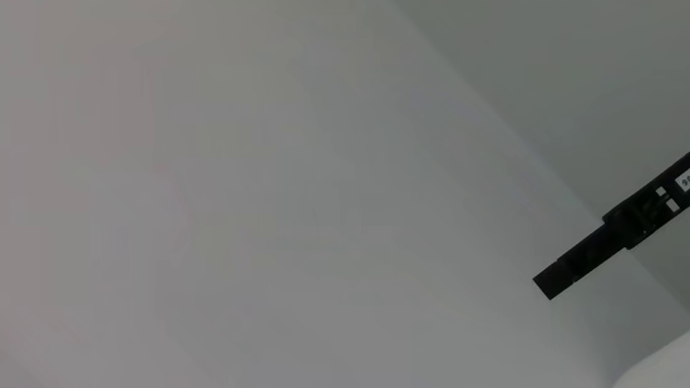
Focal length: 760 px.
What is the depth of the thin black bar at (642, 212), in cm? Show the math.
Actual size ≈ 4.0 cm
Edges: (630, 196), (655, 230)
Apparent size = √((655 − 630)² + (230 − 196)²) = 42 px
Distance from the camera = focal length × actual size / apparent size = 760 × 4.0 / 42 = 72.4 cm
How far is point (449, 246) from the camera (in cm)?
74.9
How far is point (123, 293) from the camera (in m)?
0.473
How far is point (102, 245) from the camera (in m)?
0.484
